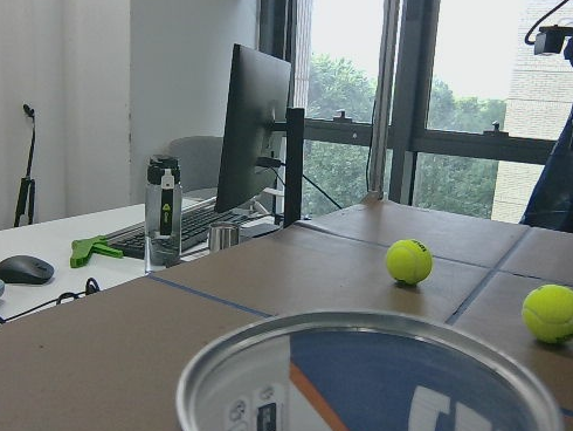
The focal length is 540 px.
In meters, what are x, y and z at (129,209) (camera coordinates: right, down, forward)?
(-0.462, -0.019, 1.604)

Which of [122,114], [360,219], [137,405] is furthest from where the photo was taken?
[122,114]

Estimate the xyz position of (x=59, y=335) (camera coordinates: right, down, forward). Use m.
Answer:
(-0.242, 0.128, 0.585)

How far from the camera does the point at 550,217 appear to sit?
86.73 inches

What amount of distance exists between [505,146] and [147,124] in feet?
5.50

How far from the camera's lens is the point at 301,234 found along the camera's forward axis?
3.445ft

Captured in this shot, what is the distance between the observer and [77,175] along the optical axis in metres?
2.52

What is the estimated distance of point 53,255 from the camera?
114.7 cm

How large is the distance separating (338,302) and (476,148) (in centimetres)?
216.5

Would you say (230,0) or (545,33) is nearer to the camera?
(545,33)

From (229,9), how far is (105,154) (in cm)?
100.3

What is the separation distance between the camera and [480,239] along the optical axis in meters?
1.09

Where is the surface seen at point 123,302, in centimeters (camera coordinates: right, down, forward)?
(-20.2, 10.8, 67.9)

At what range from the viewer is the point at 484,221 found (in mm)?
1245

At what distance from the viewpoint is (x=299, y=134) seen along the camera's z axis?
48.23 inches

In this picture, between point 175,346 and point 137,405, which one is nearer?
point 137,405

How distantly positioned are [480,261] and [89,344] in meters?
0.66

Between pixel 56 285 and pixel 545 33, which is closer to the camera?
pixel 545 33

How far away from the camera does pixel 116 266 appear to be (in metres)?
1.11

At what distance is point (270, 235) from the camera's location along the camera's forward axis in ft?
3.38

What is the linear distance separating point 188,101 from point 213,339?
7.104 feet

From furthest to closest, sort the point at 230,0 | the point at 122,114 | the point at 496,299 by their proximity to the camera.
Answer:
the point at 230,0, the point at 122,114, the point at 496,299

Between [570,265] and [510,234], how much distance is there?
0.20 meters
